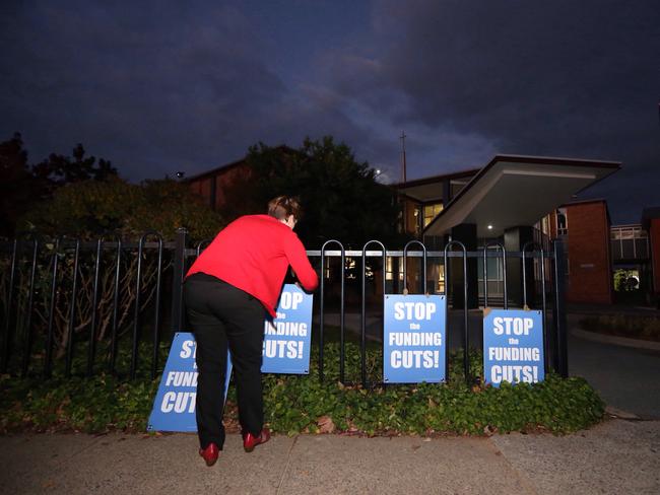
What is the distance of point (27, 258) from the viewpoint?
4.83m

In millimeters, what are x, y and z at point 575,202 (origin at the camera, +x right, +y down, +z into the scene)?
(16478, -3036, 25000)

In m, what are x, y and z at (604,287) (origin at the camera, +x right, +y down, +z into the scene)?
(17.76, 2.59, 24.06)

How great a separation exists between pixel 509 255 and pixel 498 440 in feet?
5.93

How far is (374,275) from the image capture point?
2352 cm

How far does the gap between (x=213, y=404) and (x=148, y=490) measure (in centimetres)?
58

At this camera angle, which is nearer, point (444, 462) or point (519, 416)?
point (444, 462)

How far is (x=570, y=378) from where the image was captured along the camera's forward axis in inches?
146

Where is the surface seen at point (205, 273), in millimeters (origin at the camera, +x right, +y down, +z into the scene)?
(-859, 179, 2568)

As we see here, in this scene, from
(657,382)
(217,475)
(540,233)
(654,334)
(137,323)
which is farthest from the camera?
(540,233)

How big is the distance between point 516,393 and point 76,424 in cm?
384

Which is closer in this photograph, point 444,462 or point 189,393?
point 444,462

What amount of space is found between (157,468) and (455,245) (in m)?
17.1

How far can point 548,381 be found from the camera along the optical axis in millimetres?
3600

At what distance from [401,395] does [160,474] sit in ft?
6.75

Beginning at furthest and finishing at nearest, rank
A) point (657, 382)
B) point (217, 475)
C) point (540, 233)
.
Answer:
point (540, 233)
point (657, 382)
point (217, 475)

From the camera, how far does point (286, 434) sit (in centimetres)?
304

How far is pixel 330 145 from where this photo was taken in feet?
51.1

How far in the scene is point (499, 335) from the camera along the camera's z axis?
3621 mm

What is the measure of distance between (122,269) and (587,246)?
27536mm

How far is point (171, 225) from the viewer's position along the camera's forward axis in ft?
16.9

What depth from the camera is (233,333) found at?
2.56m

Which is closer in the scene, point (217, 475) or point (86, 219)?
point (217, 475)
